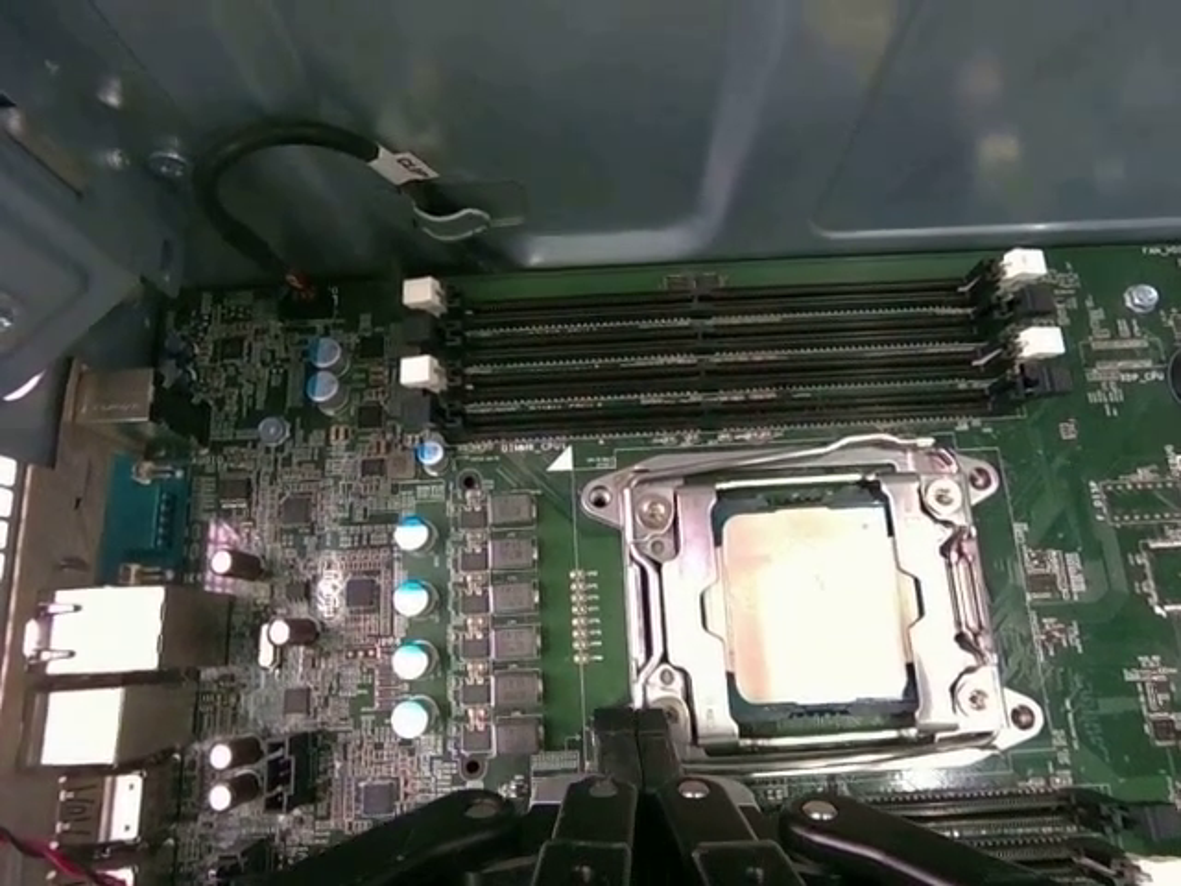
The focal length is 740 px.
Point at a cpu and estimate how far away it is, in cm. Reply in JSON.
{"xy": [812, 595], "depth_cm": 16.6}
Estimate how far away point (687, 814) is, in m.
0.099
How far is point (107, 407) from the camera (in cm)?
16.1
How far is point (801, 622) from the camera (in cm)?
16.5
